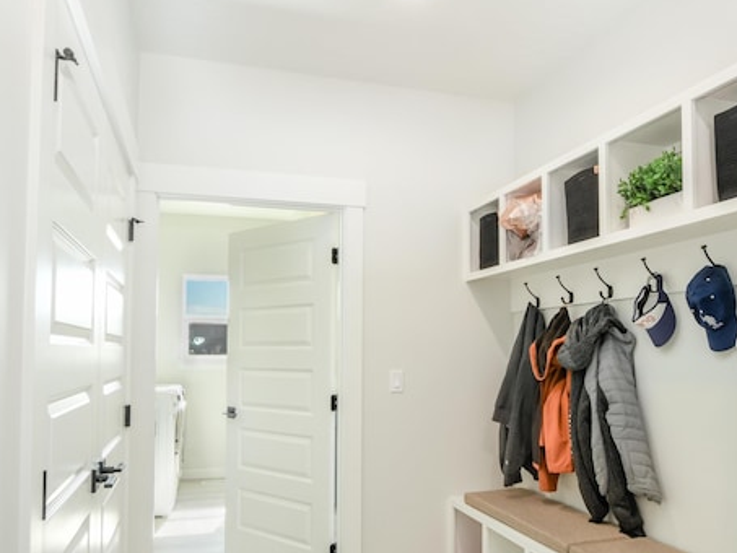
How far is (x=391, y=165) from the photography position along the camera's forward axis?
129 inches

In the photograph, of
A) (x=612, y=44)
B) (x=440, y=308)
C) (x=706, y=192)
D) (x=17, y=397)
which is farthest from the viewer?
(x=440, y=308)

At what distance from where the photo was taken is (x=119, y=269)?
2.38m

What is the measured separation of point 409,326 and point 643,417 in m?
1.28

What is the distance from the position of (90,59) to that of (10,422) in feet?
3.27

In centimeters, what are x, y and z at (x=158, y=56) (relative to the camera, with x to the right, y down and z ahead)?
(-99, -104, 300)

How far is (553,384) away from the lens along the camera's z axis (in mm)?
2667

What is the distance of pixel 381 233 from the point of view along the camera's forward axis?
3212 millimetres

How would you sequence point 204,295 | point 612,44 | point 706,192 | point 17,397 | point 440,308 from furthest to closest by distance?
point 204,295
point 440,308
point 612,44
point 706,192
point 17,397

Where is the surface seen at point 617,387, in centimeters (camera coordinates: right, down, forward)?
(97, 43, 230)

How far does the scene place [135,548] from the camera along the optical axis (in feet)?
8.90

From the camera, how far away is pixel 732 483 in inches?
74.6

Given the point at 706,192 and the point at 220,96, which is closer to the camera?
the point at 706,192

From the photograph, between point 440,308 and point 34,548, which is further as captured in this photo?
point 440,308

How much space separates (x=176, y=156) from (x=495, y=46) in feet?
5.23

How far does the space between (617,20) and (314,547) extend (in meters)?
2.88

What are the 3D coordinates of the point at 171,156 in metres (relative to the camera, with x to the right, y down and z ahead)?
(-0.93, -0.57, 2.99)

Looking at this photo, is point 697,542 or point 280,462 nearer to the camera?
point 697,542

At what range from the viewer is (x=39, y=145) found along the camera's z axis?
117 centimetres

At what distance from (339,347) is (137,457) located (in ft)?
3.52

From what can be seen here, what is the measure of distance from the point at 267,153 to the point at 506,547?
2230 millimetres

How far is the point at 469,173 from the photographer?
3.39 meters

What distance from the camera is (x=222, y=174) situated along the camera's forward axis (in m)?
3.02
